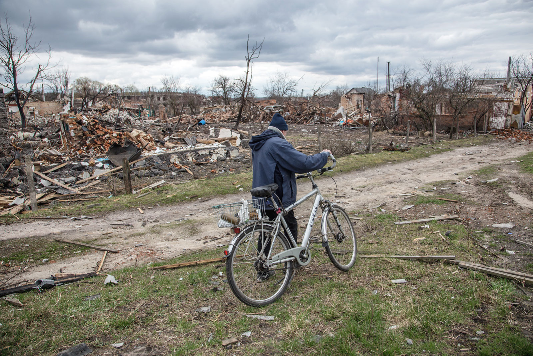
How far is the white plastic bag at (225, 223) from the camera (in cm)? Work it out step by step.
Edge pixels: (219, 219), (233, 226)
Real size ≈ 14.0 cm
Size in pixels = sqrt((233 - 219)^2 + (226 - 219)^2) = 16 px
Focal length ≈ 310 px
Depth = focal length * real size / size in pixels = 310 * 14.0 / 16 = 271.2 cm
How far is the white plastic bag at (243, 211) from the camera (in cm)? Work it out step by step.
Edge pixels: (242, 198), (243, 222)
Real size ≈ 23.3 cm
Size in pixels = sqrt((243 - 242)^2 + (222 - 198)^2) = 24 px
Depth = focal length * real size / size in pixels = 310 * 23.3 / 24 = 301.0 cm
